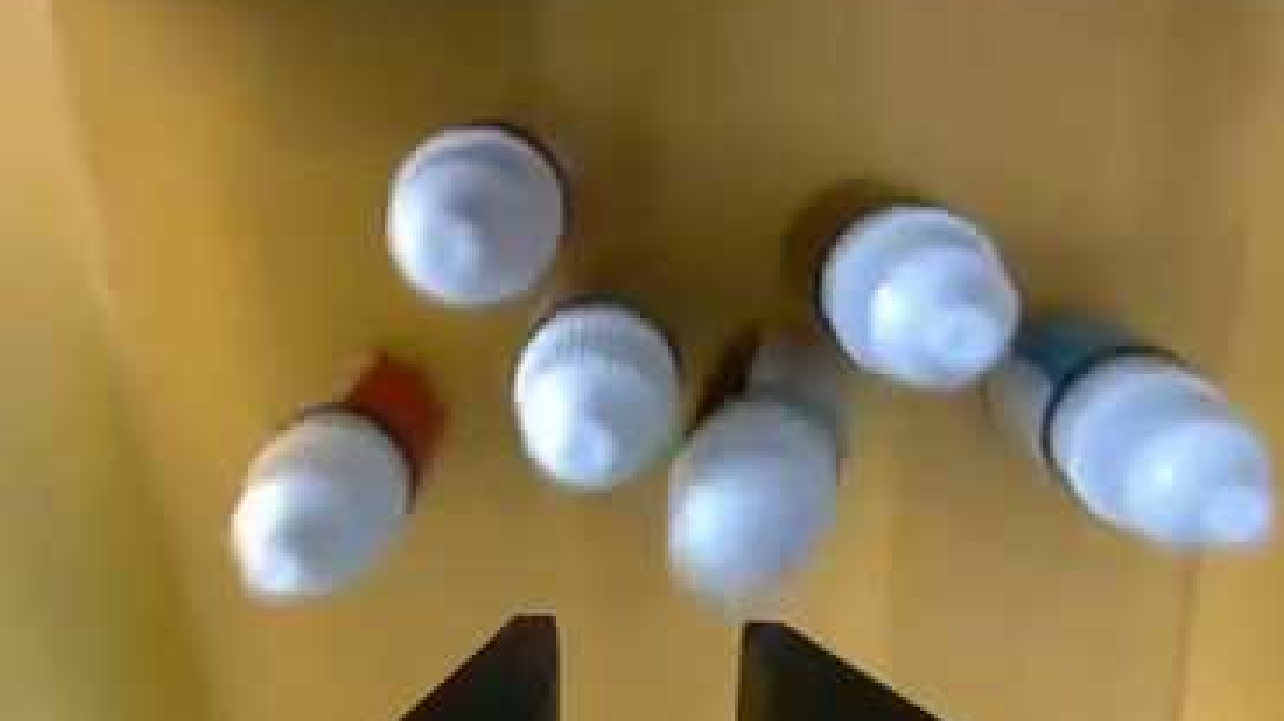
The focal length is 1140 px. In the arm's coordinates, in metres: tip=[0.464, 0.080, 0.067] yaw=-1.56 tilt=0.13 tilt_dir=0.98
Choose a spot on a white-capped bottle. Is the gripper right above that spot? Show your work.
White-capped bottle: pixel (481, 204)
Going straight down, the gripper lands at: (677, 516)
Error right in the image: about -0.019 m
Error up in the image: about 0.045 m
Image right, in the arm's axes = (cos(yaw), sin(yaw)) = (cos(-1.56), sin(-1.56)) = (0.011, -1.000)
Image up, in the arm's axes = (-sin(yaw), cos(yaw)) = (1.000, 0.011)
Move = error right * image right + error up * image up = -0.019 * (0.011, -1.000) + 0.045 * (1.000, 0.011) = (0.045, 0.019) m
Goal = tip + move = (0.464, 0.080) + (0.045, 0.019) = (0.509, 0.099) m
Distance to move = sqrt(0.045^2 + 0.019^2) = 0.049 m
Lined up (within 0.02 m)? 0.049 >= 0.02, so no
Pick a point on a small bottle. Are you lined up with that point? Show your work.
Small bottle: pixel (1135, 432)
Going straight down, the gripper lands at: (677, 516)
Error right in the image: about 0.046 m
Error up in the image: about 0.023 m
Image right, in the arm's axes = (cos(yaw), sin(yaw)) = (cos(-1.56), sin(-1.56)) = (0.011, -1.000)
Image up, in the arm's axes = (-sin(yaw), cos(yaw)) = (1.000, 0.011)
Move = error right * image right + error up * image up = 0.046 * (0.011, -1.000) + 0.023 * (1.000, 0.011) = (0.024, -0.046) m
Goal = tip + move = (0.464, 0.080) + (0.024, -0.046) = (0.488, 0.034) m
Distance to move = sqrt(0.024^2 + (-0.046)^2) = 0.052 m
Lined up (within 0.02 m)? 0.052 >= 0.02, so no
